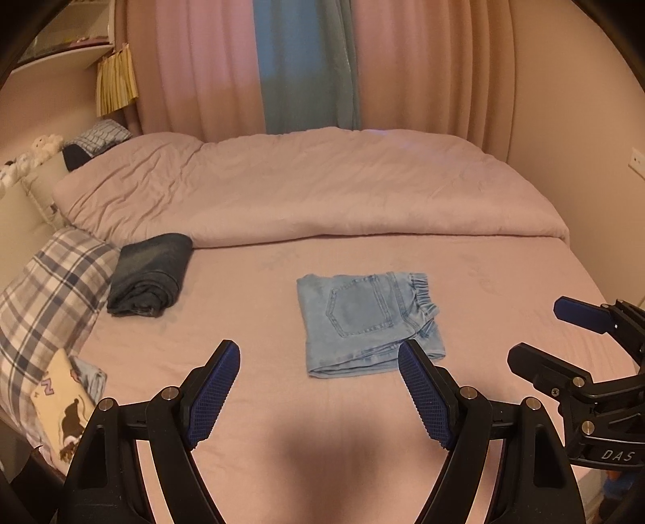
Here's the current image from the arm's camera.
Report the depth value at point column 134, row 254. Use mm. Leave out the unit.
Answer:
472
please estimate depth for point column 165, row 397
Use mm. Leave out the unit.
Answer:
75
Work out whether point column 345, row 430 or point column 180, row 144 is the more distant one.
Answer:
point column 180, row 144
